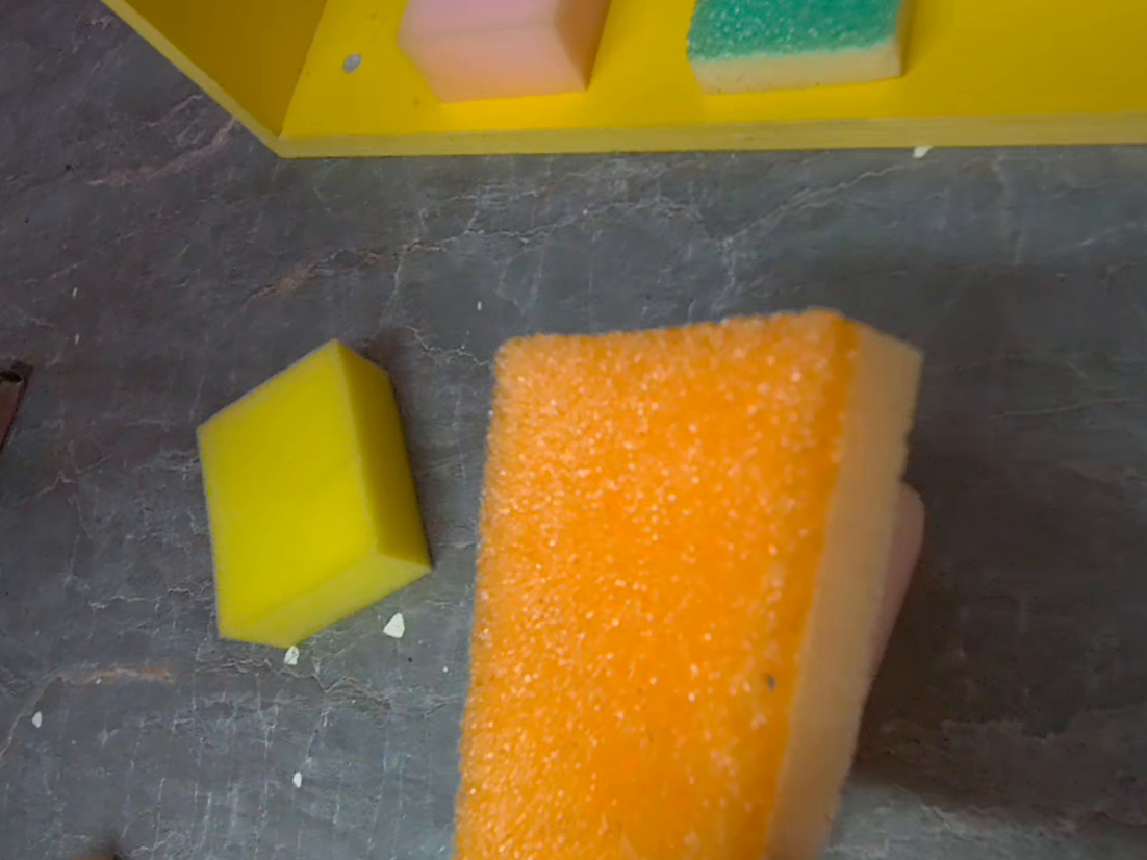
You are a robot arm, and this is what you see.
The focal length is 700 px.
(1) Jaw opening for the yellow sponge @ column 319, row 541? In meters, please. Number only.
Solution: 0.075
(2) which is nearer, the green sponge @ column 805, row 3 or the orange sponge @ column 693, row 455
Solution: orange sponge
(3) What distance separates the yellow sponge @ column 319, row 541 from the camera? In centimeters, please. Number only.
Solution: 24.0
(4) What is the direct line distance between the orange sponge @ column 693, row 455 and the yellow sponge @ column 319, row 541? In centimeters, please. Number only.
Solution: 19.3
